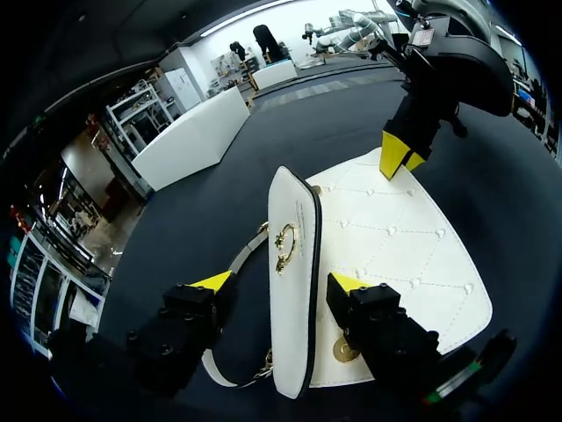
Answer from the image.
> Quick one: how much further out is pixel <347, 96> than the thin strap @ <247, 255>?
0.3 m
> How much distance separates the camera from pixel <228, 59>?
4.0 m
> Pixel <193, 89> or pixel <172, 71>: which one is nearer the camera?
pixel <172, 71>
> how far away is pixel <153, 105> from the camera in this shot
3.0 m
